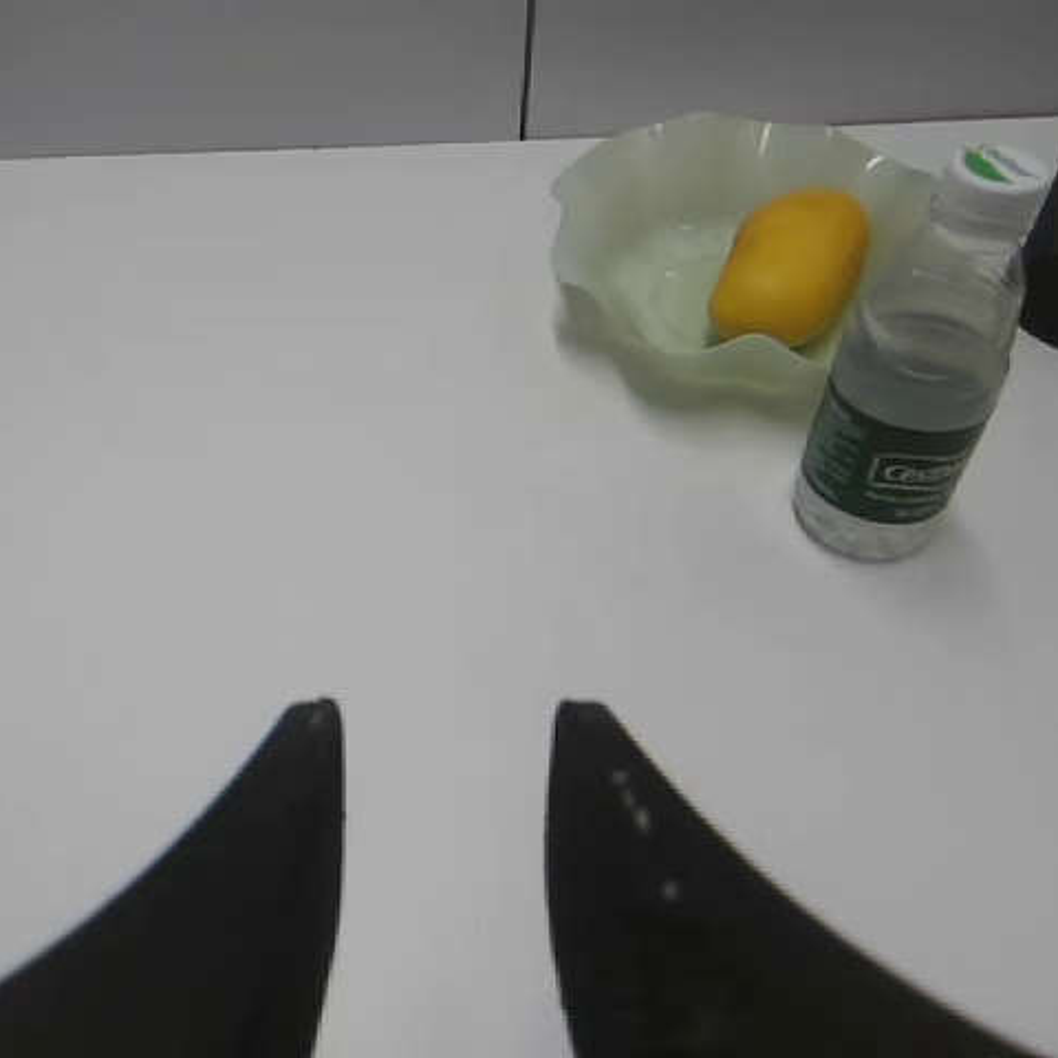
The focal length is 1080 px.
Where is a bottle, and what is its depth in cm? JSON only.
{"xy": [904, 397], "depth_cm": 40.0}
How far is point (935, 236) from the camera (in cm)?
37.2
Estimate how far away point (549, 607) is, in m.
0.443
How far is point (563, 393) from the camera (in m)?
0.535
